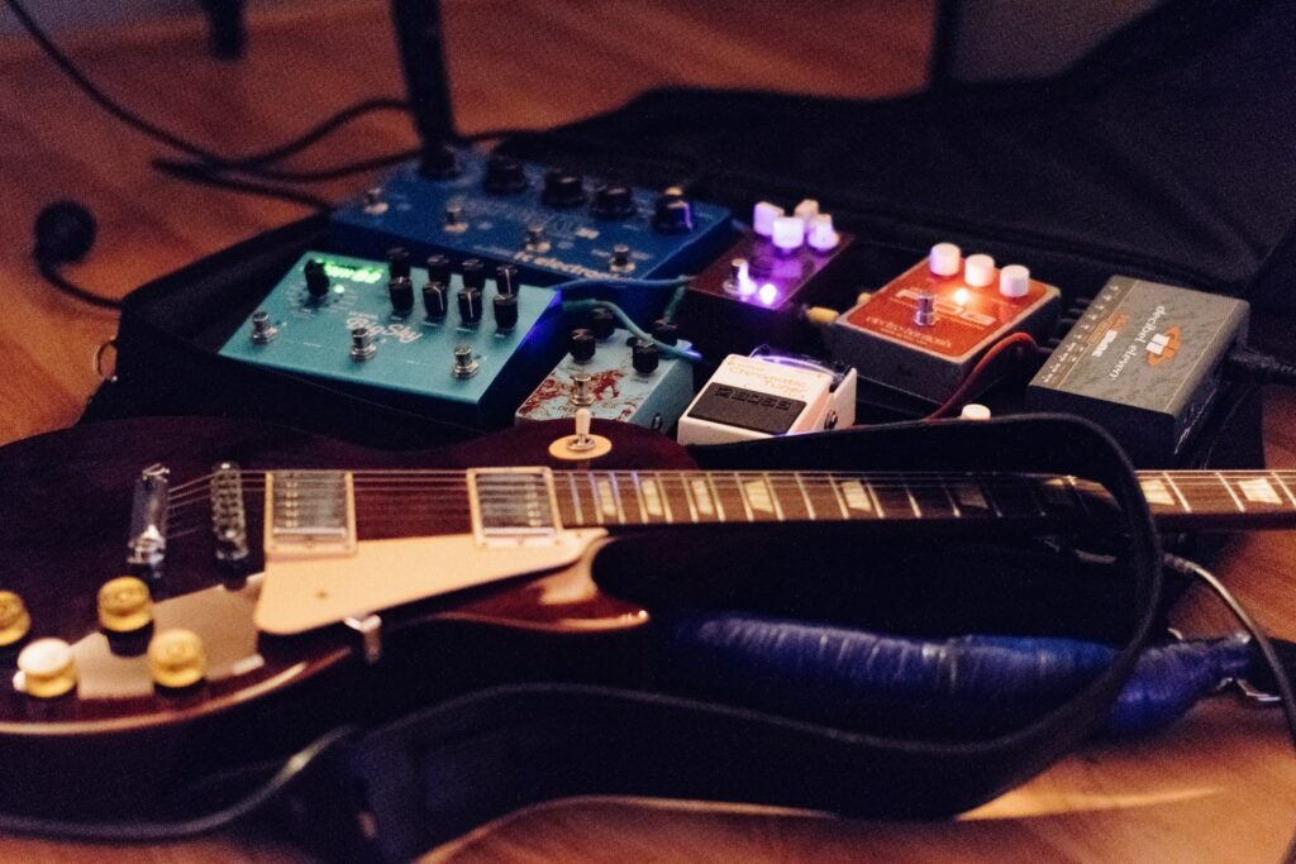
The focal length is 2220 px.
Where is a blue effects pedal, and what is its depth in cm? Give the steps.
Pixel: (534, 220)
Edge pixels: (339, 209), (733, 235)
Apparent size = sqrt((733 - 339)^2 + (235 - 209)^2) = 395 px
Physical size ≈ 24.9 cm
Depth = focal length * physical size / apparent size = 2220 * 24.9 / 395 = 139.9 cm
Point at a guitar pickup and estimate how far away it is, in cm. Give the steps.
Pixel: (310, 515)
Edge pixels: (266, 520), (355, 510)
Apparent size = sqrt((355 - 266)^2 + (520 - 510)^2) = 90 px
Physical size ≈ 4.2 cm
Depth = focal length * physical size / apparent size = 2220 * 4.2 / 90 = 103.6 cm
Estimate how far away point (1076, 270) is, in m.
1.37
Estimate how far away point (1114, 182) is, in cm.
146.4
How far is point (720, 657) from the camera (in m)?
1.05
